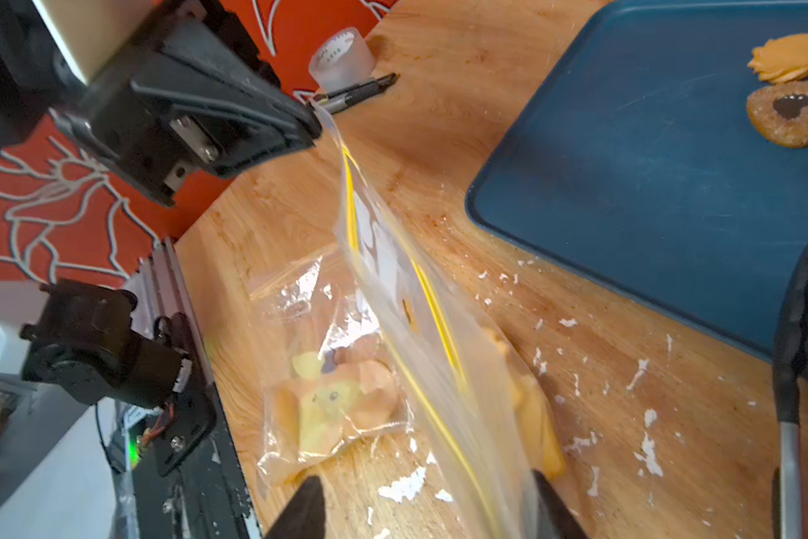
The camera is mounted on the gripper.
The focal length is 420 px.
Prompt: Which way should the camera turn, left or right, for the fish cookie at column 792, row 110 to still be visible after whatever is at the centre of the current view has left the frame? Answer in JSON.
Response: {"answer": "right"}

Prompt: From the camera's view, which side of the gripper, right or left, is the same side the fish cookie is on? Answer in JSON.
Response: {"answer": "right"}

